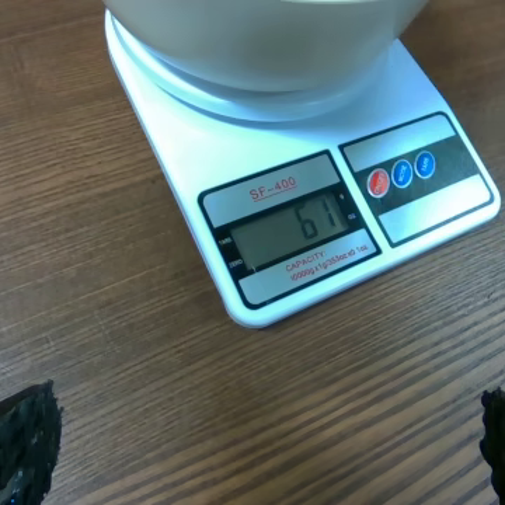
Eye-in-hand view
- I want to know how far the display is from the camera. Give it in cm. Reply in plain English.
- In this image, the depth of the display is roughly 20.5 centimetres.
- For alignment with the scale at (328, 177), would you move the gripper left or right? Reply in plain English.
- To reach the scale, the hand has to go right.
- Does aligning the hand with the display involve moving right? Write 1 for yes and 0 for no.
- 1
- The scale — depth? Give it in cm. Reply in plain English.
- Along the camera's viewing axis, the scale is 21.4 centimetres out.
